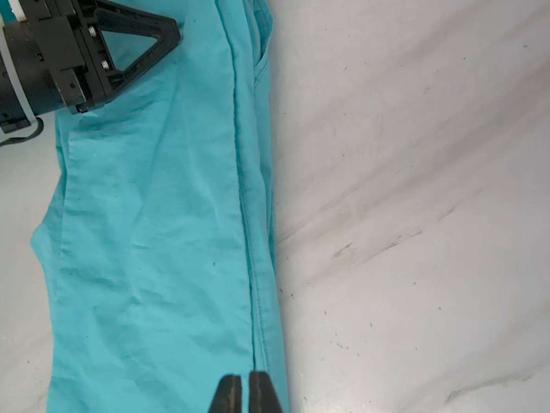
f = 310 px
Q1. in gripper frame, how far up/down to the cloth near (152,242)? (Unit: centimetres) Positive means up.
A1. -5.2

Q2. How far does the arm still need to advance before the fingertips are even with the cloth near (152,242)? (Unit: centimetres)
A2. 16.4

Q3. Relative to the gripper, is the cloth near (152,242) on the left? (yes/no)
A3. Yes.

